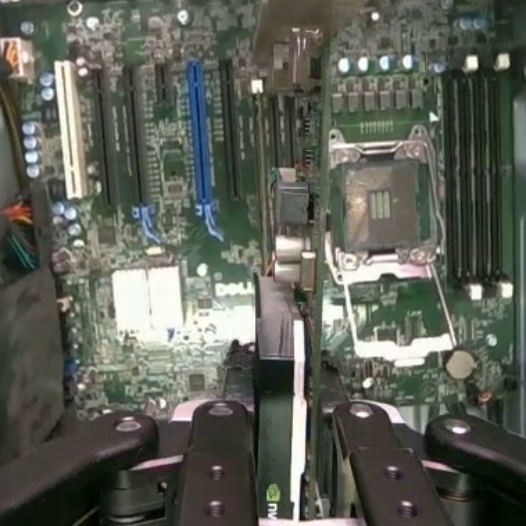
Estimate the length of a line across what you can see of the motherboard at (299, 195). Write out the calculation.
Physical span ≈ 30.6 cm
Edges: (55, 231), (511, 165)
Span in pixels = sqrt((511 - 55)^2 + (231 - 165)^2) = 461 px
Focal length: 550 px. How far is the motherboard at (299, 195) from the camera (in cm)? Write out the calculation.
Depth = focal length * physical span / span in pixels = 550 * 30.6 / 461 = 36.5 cm
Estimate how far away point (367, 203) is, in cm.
36.2
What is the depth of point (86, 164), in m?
0.356
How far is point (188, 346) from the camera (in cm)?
37.1
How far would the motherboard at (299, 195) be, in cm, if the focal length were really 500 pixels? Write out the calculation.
Depth = focal length * physical span / span in pixels = 500 * 30.6 / 461 = 33.2 cm
